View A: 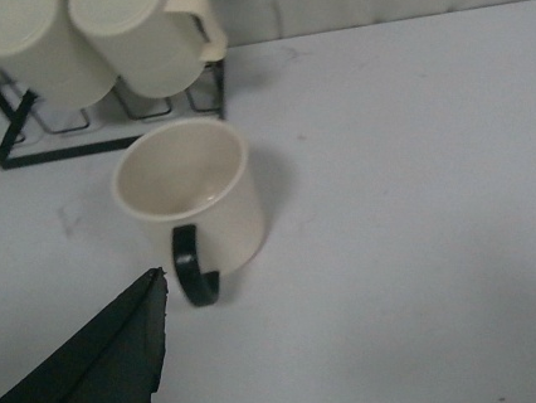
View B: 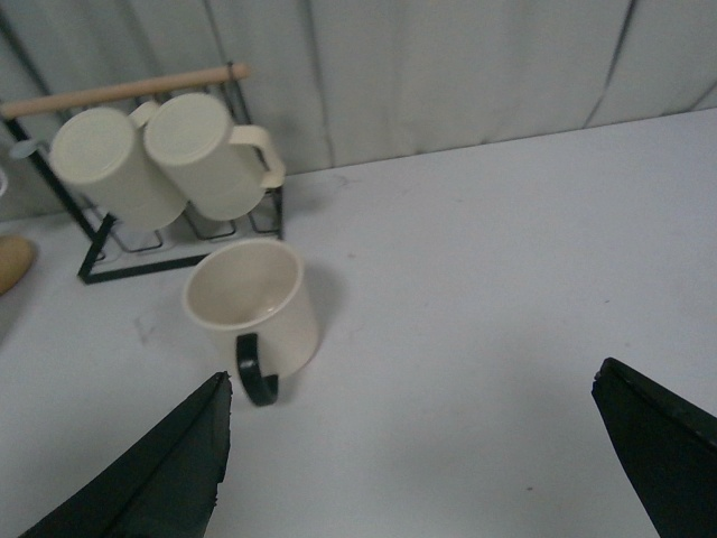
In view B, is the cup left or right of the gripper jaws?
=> left
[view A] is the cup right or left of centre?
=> left
